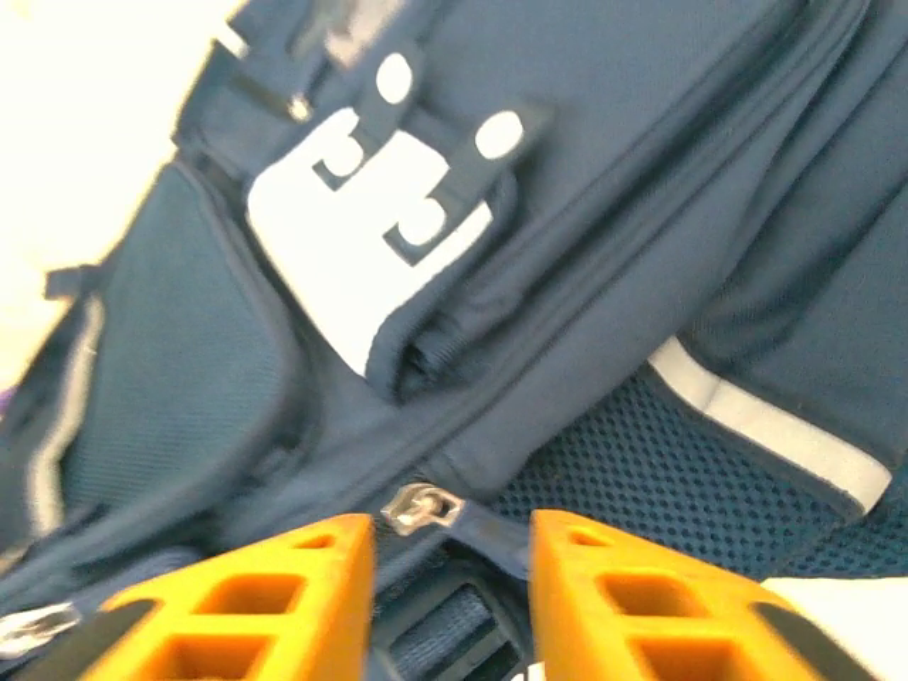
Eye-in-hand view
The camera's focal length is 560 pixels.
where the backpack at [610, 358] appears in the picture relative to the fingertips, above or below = above
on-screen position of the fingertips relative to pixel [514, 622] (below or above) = above
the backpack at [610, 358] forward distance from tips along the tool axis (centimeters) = 7.8
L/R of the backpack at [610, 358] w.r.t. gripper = right
